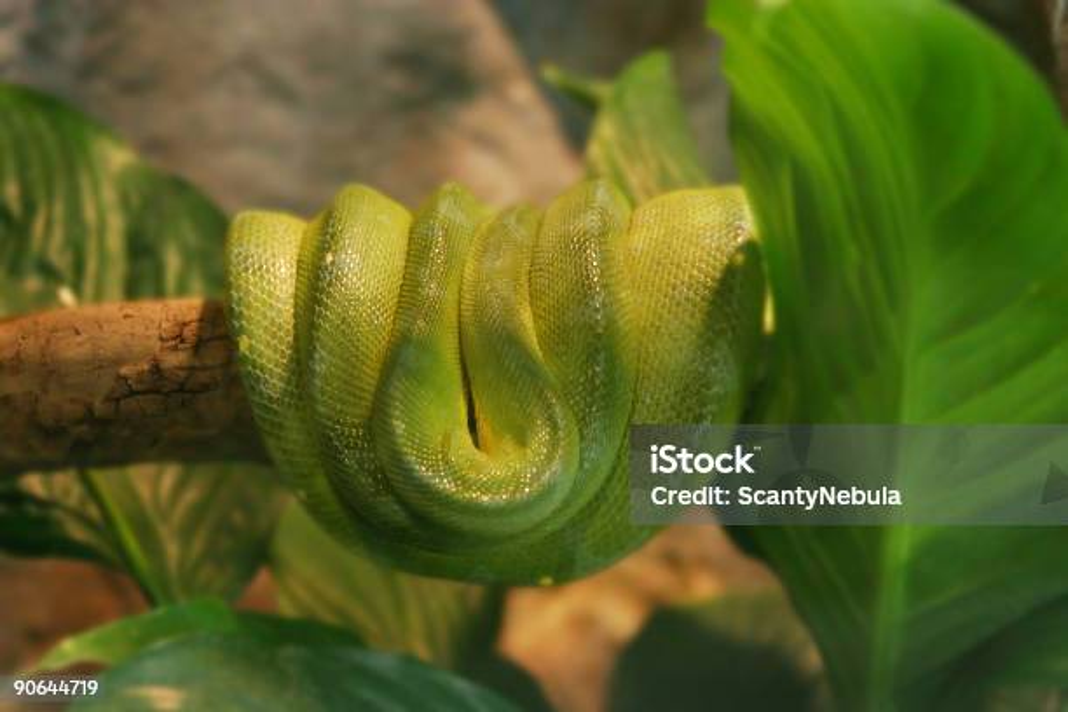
<question>I want to know how far the green leaf @ 177,627 is from the camera.</question>
<answer>Close to 55.4cm.</answer>
